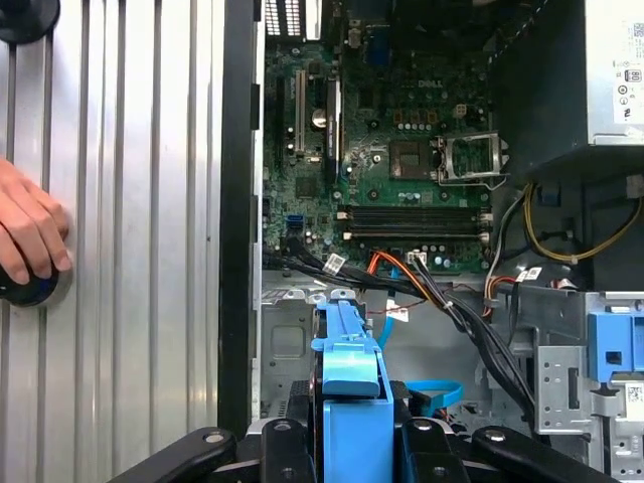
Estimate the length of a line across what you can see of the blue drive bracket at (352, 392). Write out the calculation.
True size: about 2.1 cm
Edges: (322, 395), (390, 389)
Size in the image = sqrt((390 - 322)^2 + (395 - 389)^2) = 68 px
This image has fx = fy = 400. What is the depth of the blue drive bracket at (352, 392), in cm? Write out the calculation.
Depth = focal length * true size / size in the image = 400 * 2.1 / 68 = 12.4 cm
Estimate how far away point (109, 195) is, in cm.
43.4
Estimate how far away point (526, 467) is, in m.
0.10
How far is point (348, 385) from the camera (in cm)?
12.0
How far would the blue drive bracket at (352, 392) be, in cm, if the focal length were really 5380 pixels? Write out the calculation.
Depth = focal length * true size / size in the image = 5380 * 2.1 / 68 = 166.1 cm
